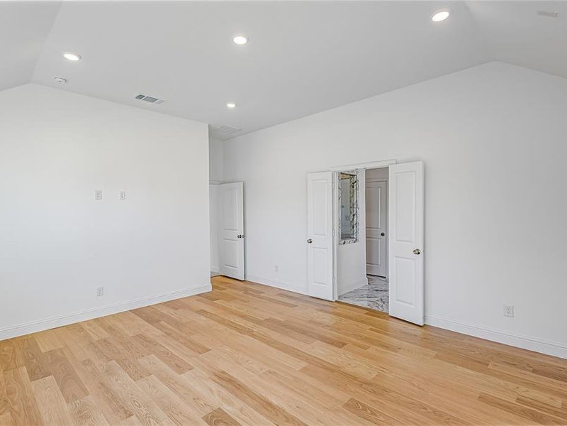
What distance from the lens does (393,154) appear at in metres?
4.16

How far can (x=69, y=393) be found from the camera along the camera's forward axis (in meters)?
2.42

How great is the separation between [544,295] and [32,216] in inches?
226

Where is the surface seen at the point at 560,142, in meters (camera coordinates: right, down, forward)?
(2.69, -0.68, 2.98)

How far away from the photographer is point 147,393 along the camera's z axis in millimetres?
2422

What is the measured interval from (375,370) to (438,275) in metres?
1.61

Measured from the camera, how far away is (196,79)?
360cm

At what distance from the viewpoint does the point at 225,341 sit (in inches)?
133

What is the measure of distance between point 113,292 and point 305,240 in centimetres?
307

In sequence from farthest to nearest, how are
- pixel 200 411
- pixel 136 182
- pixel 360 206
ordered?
pixel 360 206, pixel 136 182, pixel 200 411

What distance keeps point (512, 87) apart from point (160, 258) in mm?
5115

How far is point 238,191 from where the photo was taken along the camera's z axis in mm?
6316

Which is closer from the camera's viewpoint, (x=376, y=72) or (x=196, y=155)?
(x=376, y=72)

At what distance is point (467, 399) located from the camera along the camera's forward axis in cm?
234

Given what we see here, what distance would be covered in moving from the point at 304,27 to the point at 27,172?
11.8ft

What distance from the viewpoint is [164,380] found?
2609mm

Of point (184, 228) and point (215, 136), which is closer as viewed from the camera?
point (184, 228)

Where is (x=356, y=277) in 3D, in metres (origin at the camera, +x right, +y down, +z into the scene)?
(1.39, 1.22, 5.76)

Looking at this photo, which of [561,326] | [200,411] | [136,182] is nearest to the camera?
[200,411]

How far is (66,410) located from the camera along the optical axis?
223 centimetres

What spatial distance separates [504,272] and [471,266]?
0.30m

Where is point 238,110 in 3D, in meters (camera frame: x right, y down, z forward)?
(-0.71, -1.62, 4.76)

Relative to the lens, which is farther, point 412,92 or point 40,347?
point 412,92
